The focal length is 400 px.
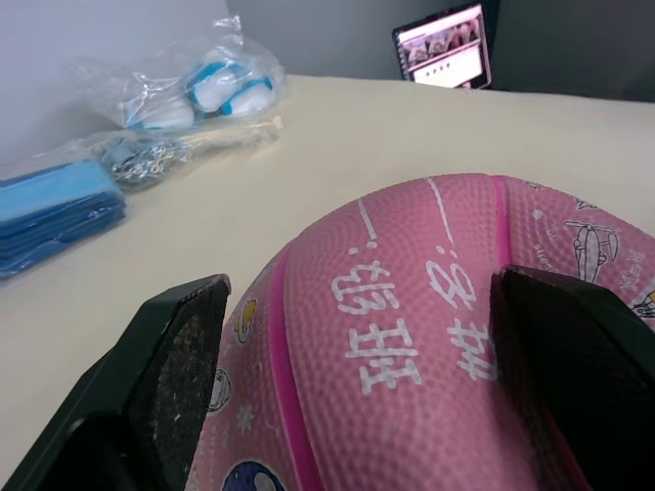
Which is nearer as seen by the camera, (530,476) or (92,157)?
(530,476)

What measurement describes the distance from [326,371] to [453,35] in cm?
95.6

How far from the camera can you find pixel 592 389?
0.067m

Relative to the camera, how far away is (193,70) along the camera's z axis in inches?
21.92

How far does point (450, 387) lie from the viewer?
2.76 inches

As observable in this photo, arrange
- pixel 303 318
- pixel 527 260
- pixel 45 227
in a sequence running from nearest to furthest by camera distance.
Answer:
1. pixel 303 318
2. pixel 527 260
3. pixel 45 227

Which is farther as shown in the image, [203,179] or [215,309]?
[203,179]

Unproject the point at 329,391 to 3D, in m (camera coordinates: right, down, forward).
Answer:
(0.001, 0.027, 0.071)

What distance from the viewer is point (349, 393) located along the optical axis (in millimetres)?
69

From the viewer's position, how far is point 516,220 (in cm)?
10.9

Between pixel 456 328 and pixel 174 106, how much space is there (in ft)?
1.837

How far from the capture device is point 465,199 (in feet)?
0.368

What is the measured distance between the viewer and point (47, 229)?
36.2cm

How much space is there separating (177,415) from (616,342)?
7.5 cm

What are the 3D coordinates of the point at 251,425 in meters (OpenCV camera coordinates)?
(-0.015, 0.038, 0.081)

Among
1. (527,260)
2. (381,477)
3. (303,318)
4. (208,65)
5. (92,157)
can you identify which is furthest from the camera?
(208,65)

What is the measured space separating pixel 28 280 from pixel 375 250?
387 millimetres

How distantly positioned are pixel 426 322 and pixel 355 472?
3.0 centimetres

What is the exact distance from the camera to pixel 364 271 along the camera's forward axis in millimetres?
88

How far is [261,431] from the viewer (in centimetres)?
7.8

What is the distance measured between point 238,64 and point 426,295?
0.548 meters

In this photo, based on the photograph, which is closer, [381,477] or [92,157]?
[381,477]

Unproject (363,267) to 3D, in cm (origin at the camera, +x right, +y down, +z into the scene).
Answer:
(0.9, 0.6, 8.9)
